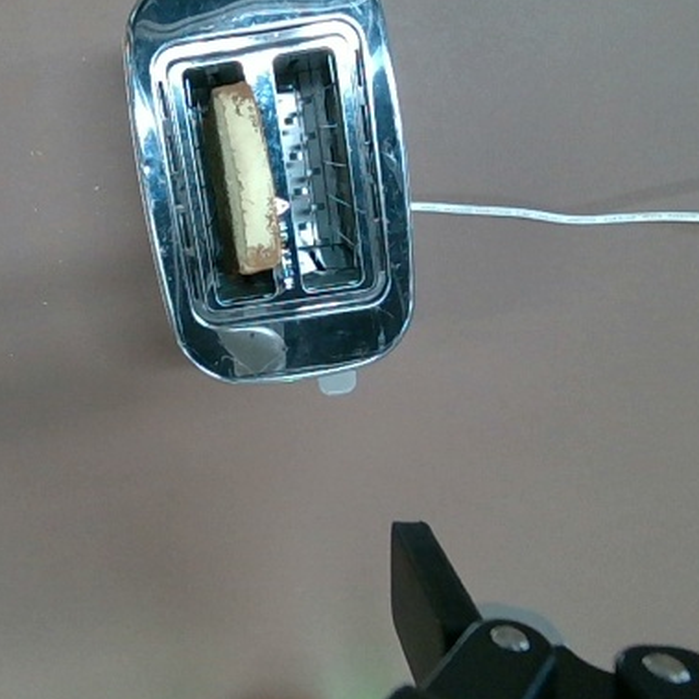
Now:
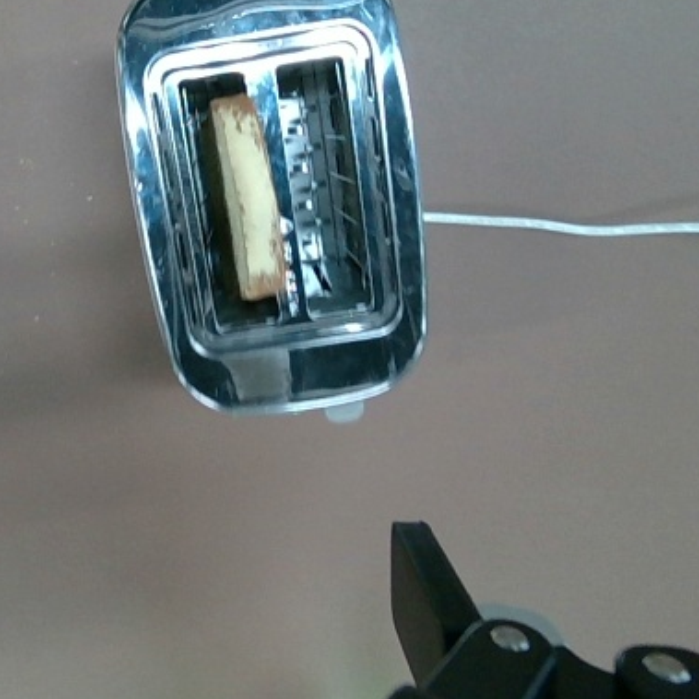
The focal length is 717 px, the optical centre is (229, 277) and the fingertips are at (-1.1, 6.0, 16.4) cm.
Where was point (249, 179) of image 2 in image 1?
[247, 158]
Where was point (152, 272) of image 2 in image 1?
[156, 247]
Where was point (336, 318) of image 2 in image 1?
[329, 293]
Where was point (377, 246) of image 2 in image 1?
[366, 225]
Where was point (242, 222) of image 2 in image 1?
[240, 198]
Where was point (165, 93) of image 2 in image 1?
[169, 82]
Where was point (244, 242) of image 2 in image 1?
[242, 217]
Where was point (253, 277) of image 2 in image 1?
[251, 250]
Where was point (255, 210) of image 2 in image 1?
[252, 187]
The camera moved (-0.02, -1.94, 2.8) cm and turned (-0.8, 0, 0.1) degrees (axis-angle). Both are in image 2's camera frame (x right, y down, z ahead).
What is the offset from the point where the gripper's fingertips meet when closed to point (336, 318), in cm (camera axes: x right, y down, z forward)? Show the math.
Match in image 1: (329, 293)
Lens distortion: small
Without the rotation = (329, 293) rotated by (0.8, 0, -0.1) degrees = (329, 283)
Disparity in y = 283 - 318 = -35 px
Pixels from centre = 283 - 277 = 6 px
Depth = (focal length * move down - pixels from centre * move ahead) / disparity = (717 * (-1.94) - 6 * 2.8) / (-35) = (-1390.98 - 16.8) / (-35) = -1407.78 / (-35) = 40.2 cm
Right of the camera = (x - centre x) * depth / focal length = (336 - 229) * 40.2 / 717 = 6.0 cm
Down from the camera = (y - centre y) * depth / focal length = (318 - 277) * 40.2 / 717 = 2.3 cm
From the fingertips = (right, down, depth) - fingertips = (6.0, 2.3, 40.2) - (-1.1, 6.0, 16.4) = (7.1, -3.7, 23.8) cm
Between the fingers? no
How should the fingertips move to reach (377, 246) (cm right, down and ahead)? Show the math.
Match in image 1: (366, 225)
Lens distortion: small
Without the rotation = (366, 225) rotated by (0.8, 0, -0.1) degrees = (366, 215)
Disparity in y = 215 - 246 = -31 px
Pixels from centre = 215 - 277 = -62 px
Depth = (focal length * move down - pixels from centre * move ahead) / disparity = (717 * (-1.94) - (-62) * 2.8) / (-31) = (-1390.98 - (-173.6)) / (-31) = -1217.38 / (-31) = 39.3 cm
Right of the camera = (x - centre x) * depth / focal length = (377 - 229) * 39.3 / 717 = 8.1 cm
Down from the camera = (y - centre y) * depth / focal length = (246 - 277) * 39.3 / 717 = -1.7 cm
From the fingertips = (right, down, depth) - fingertips = (8.1, -1.7, 39.3) - (-1.1, 6.0, 16.4) = (9.2, -7.7, 22.9) cm
Between the fingers? no
